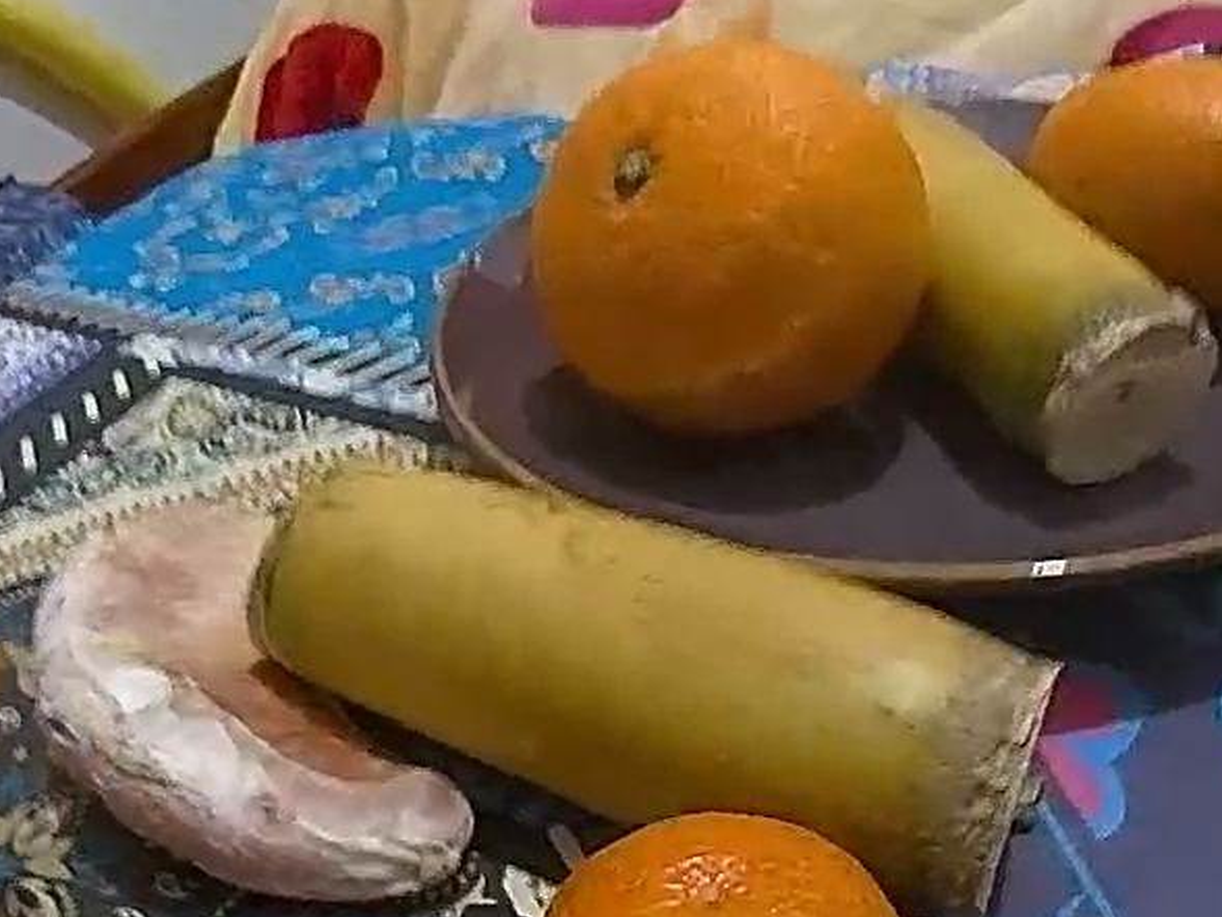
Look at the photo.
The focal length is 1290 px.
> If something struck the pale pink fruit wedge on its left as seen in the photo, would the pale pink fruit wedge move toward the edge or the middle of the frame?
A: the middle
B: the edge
A
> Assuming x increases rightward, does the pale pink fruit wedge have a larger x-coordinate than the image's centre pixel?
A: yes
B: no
B
